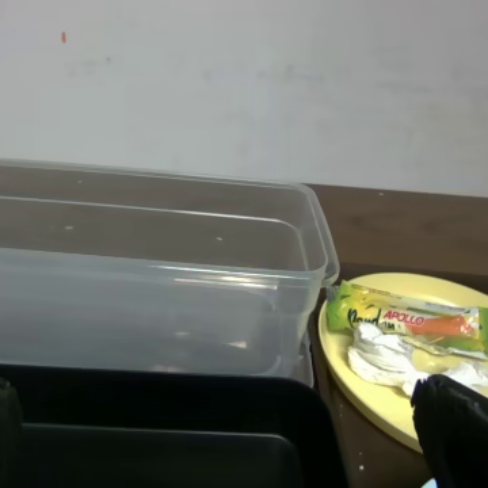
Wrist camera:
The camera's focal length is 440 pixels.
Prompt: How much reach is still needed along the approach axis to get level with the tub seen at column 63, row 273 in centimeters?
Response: 15.1

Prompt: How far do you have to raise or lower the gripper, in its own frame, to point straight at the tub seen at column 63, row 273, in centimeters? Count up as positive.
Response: -5.5

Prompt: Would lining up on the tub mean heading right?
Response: no

